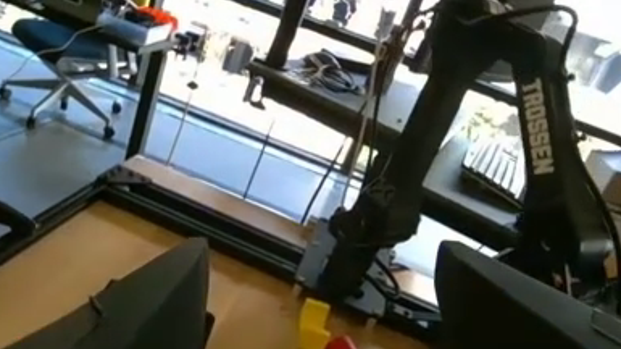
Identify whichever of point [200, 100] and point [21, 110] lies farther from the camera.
point [200, 100]

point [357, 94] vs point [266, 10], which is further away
point [266, 10]

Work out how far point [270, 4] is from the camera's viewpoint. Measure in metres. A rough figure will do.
3.3m

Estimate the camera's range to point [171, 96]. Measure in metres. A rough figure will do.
3.5m

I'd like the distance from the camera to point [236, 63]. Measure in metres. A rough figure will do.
3.4m

